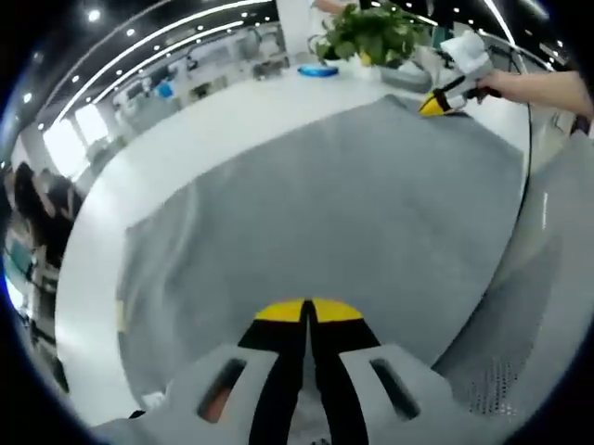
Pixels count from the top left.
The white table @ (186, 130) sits 0.493 m from the camera.
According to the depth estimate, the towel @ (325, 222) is 0.185 m from the camera.
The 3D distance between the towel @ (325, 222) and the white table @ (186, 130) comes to 0.567 m.
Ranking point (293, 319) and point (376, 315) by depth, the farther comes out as point (376, 315).
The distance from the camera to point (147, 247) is 0.205 m.
